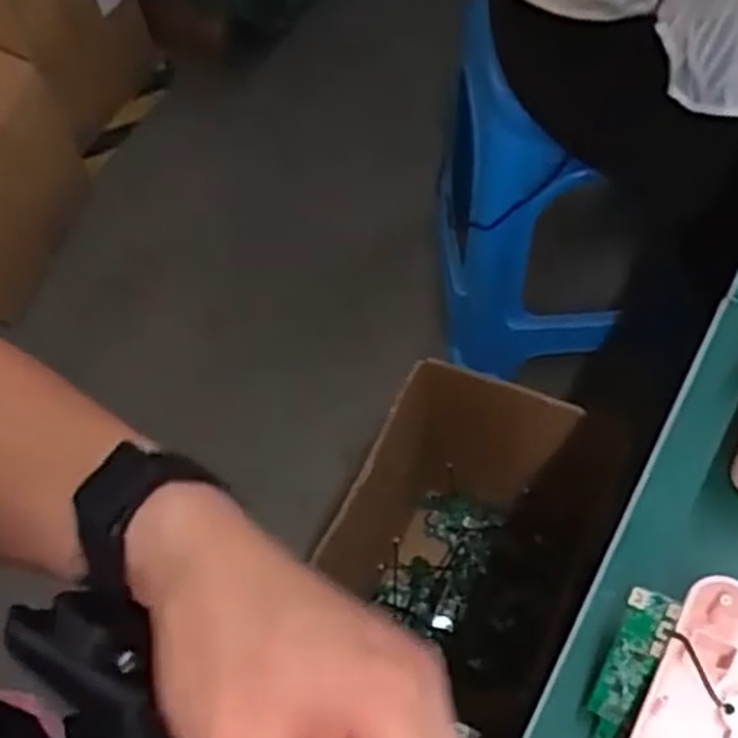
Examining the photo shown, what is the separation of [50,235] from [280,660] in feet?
4.679

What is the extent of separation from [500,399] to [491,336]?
1.005 ft

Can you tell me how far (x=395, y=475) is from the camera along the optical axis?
3.837 feet

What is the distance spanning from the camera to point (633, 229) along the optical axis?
130.6 cm

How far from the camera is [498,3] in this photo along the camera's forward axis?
0.946 metres

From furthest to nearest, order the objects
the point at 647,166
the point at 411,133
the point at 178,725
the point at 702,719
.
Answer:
the point at 411,133, the point at 647,166, the point at 702,719, the point at 178,725

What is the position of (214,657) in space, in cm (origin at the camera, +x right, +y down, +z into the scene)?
(-4.6, 8.6, 26.0)

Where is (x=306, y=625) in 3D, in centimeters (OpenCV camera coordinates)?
(-1.9, 7.8, 26.4)

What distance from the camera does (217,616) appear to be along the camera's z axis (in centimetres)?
26.5

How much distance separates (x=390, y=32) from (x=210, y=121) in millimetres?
425

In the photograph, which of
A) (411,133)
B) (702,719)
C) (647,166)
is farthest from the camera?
(411,133)

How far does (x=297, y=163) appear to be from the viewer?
1.503m

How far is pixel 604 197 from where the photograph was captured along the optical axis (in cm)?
129.9

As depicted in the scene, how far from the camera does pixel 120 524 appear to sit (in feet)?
0.983

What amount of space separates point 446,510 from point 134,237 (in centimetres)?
73.1

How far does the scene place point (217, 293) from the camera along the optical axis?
1570 millimetres

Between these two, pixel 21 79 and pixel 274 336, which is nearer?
pixel 21 79

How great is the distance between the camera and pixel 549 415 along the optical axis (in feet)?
3.152

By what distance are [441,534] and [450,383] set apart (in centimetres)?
28.8

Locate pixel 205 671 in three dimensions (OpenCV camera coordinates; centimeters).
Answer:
(-4.8, 9.0, 26.0)

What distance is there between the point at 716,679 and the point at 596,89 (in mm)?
718

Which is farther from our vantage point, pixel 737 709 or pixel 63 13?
pixel 63 13

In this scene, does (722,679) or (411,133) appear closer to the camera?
(722,679)
